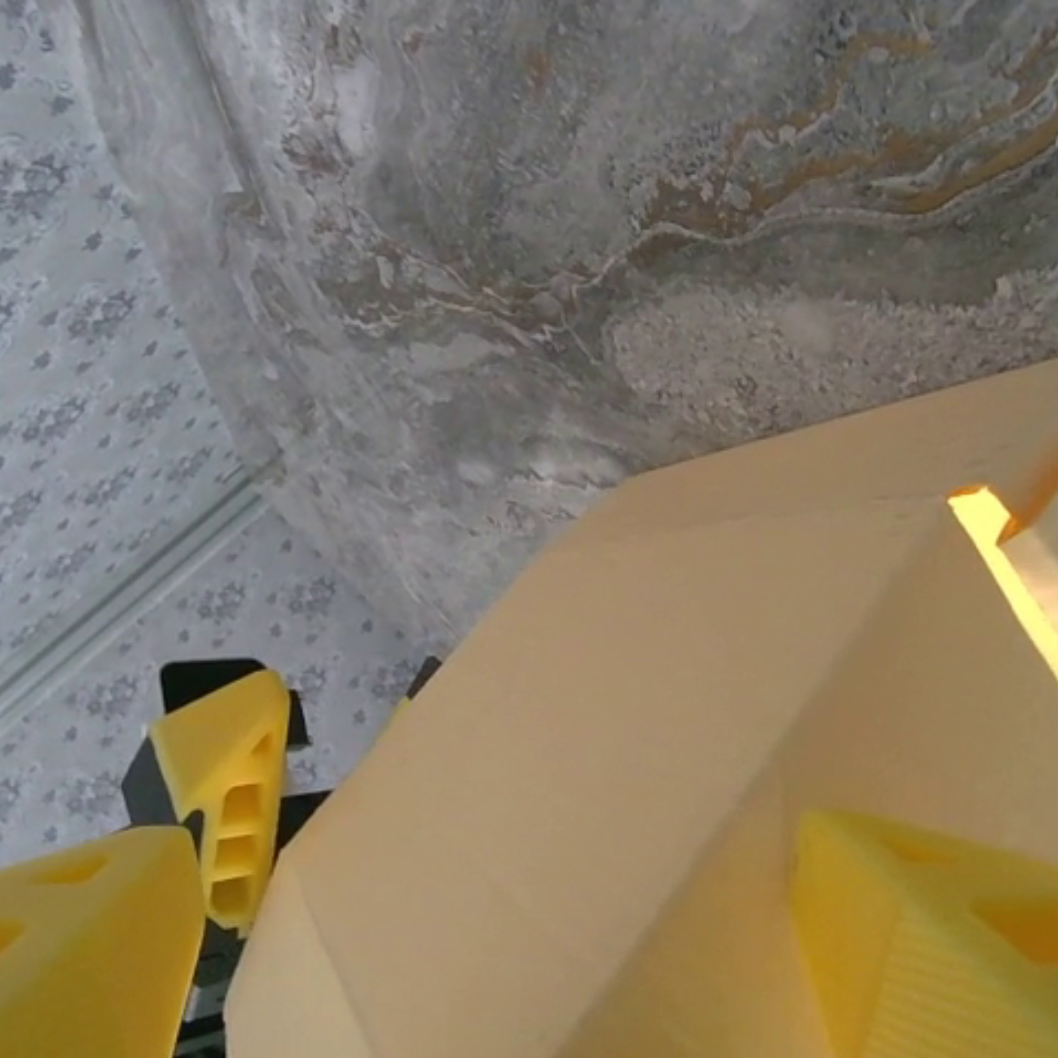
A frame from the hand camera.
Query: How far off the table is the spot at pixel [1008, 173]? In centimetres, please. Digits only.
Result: 0.0
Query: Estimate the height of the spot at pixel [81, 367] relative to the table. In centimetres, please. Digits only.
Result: 6.2
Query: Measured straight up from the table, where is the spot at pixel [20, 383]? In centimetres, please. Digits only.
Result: 9.9
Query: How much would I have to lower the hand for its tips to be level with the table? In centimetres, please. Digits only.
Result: 11.4
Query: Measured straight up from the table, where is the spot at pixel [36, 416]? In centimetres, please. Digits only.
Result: 10.4
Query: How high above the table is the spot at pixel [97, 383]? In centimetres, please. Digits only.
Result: 5.9
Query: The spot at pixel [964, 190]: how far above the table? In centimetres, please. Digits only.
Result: 0.0
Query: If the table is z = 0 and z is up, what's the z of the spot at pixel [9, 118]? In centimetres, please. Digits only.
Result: 2.2
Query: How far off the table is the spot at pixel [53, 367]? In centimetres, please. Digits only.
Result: 7.6
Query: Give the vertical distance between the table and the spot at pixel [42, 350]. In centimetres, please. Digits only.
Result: 7.6
